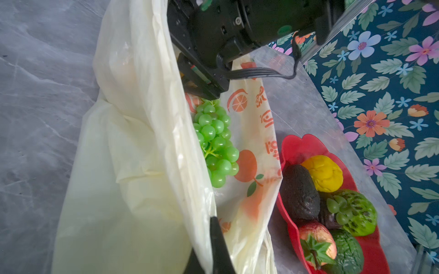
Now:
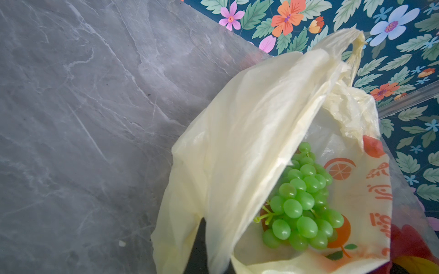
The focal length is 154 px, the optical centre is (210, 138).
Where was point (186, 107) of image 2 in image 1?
[64, 65]
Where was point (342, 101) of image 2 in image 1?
hidden
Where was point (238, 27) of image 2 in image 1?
out of view
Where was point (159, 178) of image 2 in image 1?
[29, 137]
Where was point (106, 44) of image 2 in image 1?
out of view
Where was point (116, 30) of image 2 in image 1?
out of view
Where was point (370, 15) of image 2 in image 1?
out of view
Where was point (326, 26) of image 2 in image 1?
out of view
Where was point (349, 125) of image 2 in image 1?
hidden
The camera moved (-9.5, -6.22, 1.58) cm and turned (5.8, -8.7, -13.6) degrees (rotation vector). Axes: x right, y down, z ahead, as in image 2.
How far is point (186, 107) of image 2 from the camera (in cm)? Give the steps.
Match in image 1: (64, 65)
Lens distortion: small, but non-square pixels can throw off triangulation
Estimated depth ≈ 21.1 cm
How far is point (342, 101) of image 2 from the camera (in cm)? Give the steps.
Match in image 1: hidden, so can't triangulate
Estimated depth ≈ 19.0 cm
